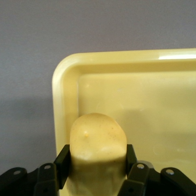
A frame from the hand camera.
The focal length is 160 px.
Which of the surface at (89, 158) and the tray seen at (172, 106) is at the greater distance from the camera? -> the tray seen at (172, 106)
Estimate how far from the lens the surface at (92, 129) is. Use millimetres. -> 137 mm.
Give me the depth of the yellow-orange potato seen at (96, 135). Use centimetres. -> Around 13.4 cm.
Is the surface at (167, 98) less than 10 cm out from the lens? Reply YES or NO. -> NO
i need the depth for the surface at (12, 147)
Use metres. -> 0.254 m, roughly.
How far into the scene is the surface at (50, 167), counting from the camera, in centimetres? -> Estimated at 11.8 cm.
